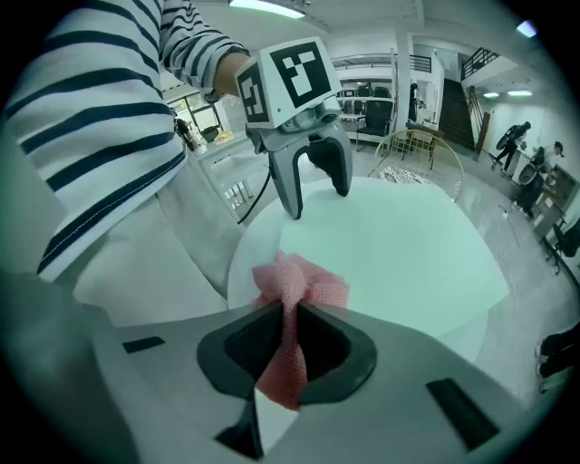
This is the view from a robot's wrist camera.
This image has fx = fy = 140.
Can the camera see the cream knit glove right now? no
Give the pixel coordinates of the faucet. This image doesn't seem to have a faucet in it.
